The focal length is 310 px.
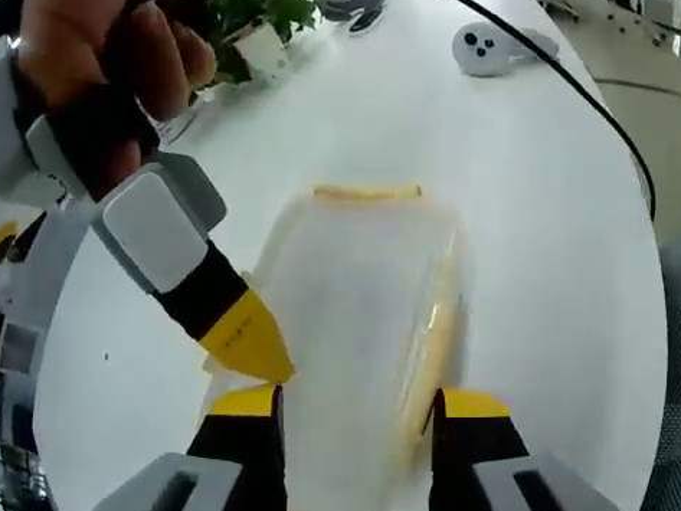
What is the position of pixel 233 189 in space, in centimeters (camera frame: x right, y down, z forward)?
(-13.6, -8.3, 36.5)

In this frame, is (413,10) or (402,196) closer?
(402,196)

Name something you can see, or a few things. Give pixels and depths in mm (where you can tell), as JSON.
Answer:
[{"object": "black cable", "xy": [565, 72]}, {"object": "yellow strip", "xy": [442, 331], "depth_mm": 177}, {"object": "white table", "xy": [549, 232], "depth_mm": 174}, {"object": "yellow latch", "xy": [366, 192], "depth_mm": 257}, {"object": "potted plant", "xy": [254, 7], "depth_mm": 381}, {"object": "clear plastic container", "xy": [362, 303]}]

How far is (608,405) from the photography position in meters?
0.108

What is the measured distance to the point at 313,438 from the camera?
180 millimetres

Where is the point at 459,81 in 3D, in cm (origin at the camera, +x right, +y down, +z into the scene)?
(13.3, -20.0, 28.8)

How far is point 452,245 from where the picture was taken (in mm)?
204

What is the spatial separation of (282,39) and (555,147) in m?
0.505

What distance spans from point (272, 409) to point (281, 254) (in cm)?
18.9

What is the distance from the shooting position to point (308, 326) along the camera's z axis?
0.224m

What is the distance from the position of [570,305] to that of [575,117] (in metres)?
0.189

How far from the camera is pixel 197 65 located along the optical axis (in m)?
0.091

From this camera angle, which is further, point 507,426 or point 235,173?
point 235,173

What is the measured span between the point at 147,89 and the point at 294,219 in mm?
213

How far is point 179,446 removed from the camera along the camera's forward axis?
0.220 m

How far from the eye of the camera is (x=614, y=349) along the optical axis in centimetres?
12.0

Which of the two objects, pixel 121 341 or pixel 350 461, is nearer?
pixel 350 461

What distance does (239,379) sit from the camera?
225mm
